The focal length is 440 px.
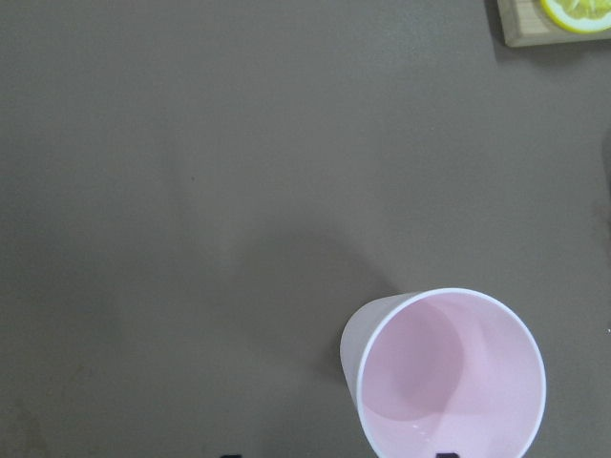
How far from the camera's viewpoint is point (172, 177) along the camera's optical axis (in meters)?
0.24

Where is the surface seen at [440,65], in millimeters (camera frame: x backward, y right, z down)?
(-268, 81, -100)

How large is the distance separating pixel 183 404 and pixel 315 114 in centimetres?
17.7

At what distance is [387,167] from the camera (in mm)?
260

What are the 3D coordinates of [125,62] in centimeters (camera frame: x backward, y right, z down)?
(-24.6, -10.0, -9.4)

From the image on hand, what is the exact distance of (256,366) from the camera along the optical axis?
24.3 centimetres

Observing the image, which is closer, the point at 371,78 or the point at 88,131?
the point at 88,131

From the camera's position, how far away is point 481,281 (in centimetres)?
26.2

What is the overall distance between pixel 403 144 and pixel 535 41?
10.2 cm

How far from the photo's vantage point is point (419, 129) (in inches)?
10.39

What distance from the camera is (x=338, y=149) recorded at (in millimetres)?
257

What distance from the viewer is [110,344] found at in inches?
9.26

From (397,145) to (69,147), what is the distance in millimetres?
183

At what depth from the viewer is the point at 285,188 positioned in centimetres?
25.2

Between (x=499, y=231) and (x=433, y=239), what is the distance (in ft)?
0.14

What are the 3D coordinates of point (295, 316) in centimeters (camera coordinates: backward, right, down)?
(-24.8, -0.6, 4.7)

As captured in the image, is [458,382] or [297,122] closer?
[458,382]

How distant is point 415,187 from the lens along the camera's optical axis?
261 millimetres

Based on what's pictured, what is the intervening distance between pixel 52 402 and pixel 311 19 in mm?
254

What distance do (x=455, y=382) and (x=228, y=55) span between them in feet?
0.72
